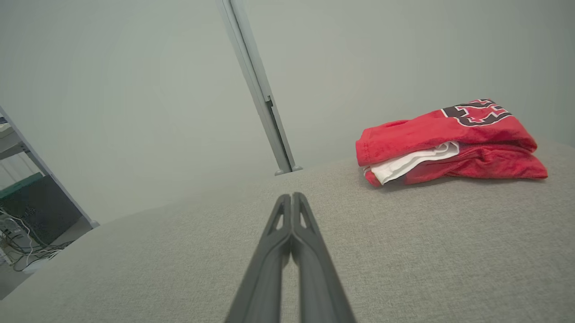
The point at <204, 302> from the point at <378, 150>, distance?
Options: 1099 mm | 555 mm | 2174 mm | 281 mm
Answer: 281 mm
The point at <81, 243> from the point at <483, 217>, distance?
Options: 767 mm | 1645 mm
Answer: 767 mm
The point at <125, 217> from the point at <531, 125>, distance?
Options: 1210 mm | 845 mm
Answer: 1210 mm
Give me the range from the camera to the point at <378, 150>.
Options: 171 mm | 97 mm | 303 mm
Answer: 303 mm
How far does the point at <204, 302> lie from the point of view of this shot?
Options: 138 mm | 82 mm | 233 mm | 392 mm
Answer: 233 mm
